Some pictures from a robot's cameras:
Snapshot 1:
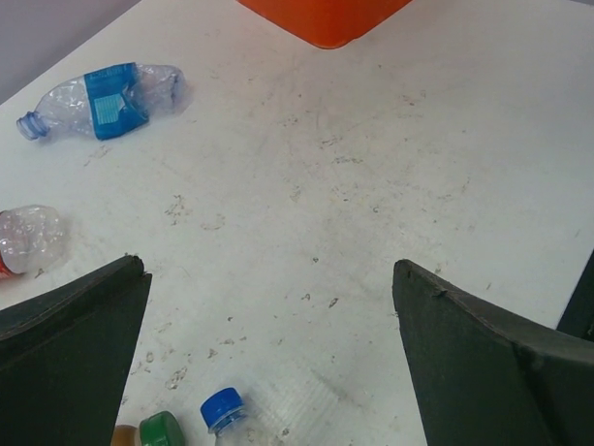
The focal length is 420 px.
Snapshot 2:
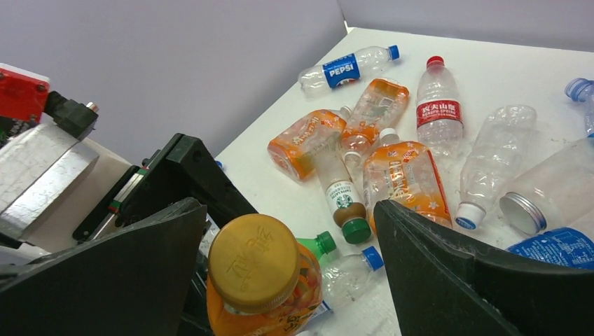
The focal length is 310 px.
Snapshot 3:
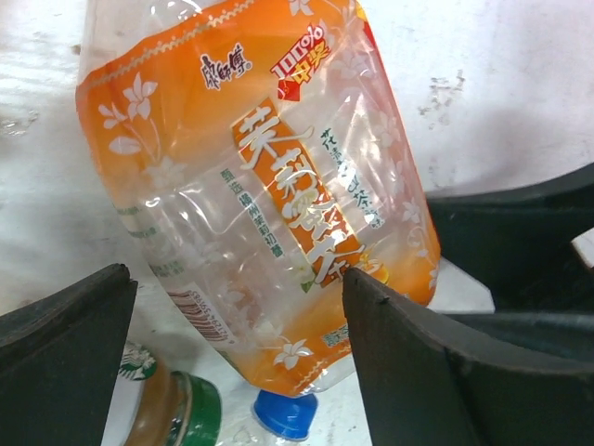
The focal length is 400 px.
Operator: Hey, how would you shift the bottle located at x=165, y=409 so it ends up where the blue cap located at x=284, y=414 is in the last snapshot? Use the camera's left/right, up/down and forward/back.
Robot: 2.0 in right, 0.7 in down, 1.4 in forward.
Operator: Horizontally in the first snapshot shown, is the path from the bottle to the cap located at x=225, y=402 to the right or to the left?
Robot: Right.
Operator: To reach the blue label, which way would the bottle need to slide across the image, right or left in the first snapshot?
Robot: Right.
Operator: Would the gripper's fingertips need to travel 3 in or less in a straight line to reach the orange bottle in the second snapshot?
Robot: Yes.
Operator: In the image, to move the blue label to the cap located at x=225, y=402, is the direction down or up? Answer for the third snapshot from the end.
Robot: Down.
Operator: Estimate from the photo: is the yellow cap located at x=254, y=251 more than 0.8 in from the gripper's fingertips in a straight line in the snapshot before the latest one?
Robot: Yes.
